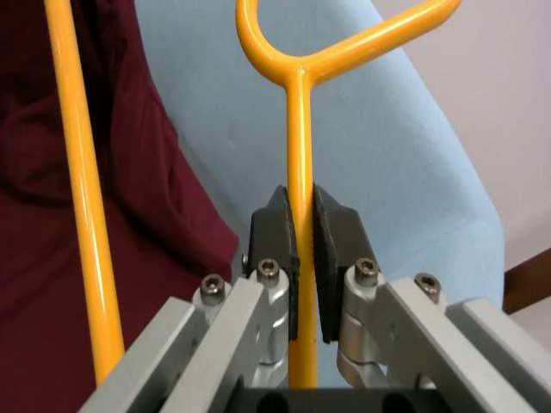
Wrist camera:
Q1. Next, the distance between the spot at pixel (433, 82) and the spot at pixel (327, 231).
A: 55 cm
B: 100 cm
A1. A

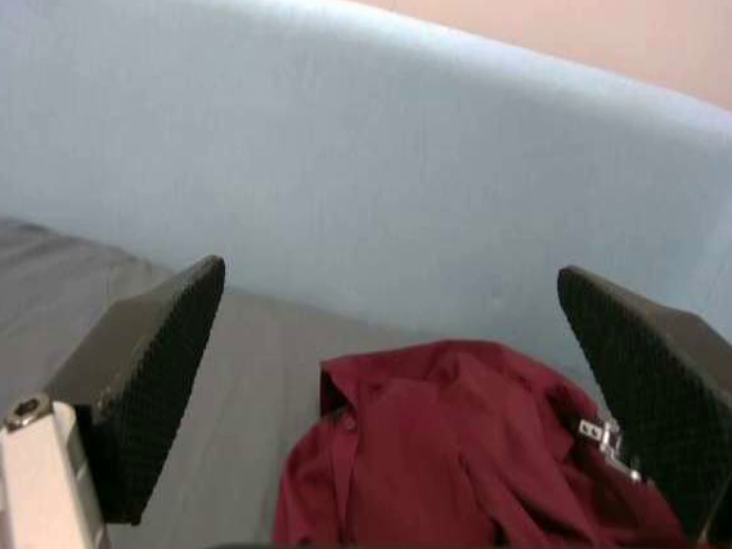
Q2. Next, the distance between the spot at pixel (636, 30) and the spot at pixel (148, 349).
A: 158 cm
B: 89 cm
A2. B

